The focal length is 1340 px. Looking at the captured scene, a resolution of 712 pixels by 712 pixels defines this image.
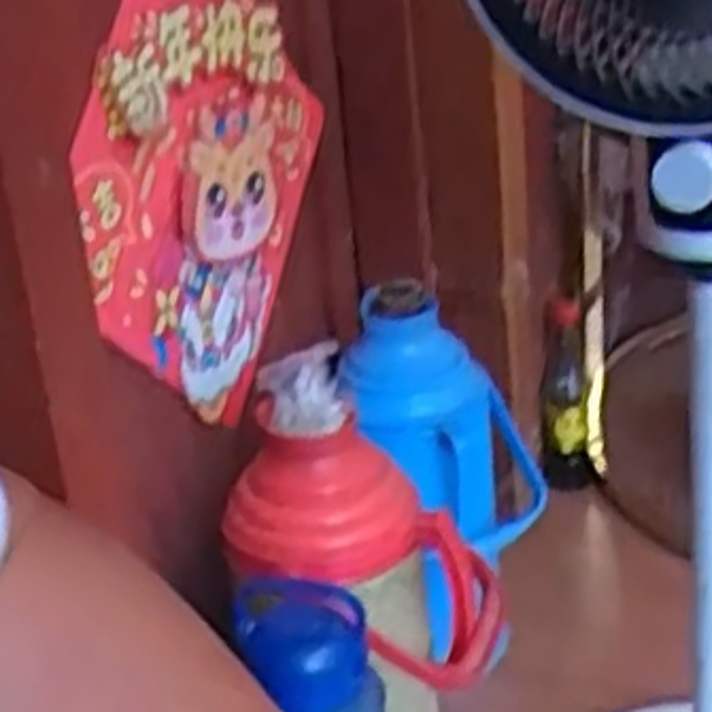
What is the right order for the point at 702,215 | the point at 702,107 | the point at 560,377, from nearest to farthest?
the point at 702,107
the point at 702,215
the point at 560,377

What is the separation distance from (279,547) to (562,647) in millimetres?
538

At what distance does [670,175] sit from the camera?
740 mm

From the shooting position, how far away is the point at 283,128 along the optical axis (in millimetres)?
1149

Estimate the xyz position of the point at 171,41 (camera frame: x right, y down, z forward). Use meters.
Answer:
(-0.131, -0.225, 0.973)

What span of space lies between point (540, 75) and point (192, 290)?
44.6cm

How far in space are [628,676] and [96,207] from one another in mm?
735

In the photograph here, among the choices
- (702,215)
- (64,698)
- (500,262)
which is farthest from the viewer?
(500,262)

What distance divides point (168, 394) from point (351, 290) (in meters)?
0.31

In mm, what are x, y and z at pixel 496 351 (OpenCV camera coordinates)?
(147, -4, 1389)

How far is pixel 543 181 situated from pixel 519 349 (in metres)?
0.19

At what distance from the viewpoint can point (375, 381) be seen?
1133 mm

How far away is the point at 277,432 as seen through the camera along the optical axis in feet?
3.16

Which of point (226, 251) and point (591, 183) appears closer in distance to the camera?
point (226, 251)

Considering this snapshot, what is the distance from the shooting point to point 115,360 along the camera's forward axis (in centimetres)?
93.7

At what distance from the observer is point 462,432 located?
44.20 inches

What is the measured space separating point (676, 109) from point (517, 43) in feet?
0.31

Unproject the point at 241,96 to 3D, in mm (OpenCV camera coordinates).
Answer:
(-89, -204, 1066)

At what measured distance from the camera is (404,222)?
1.25 meters

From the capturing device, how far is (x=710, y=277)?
79.4cm

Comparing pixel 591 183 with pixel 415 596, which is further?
pixel 591 183

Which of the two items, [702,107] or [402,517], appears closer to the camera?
[702,107]

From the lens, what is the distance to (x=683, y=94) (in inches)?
27.22
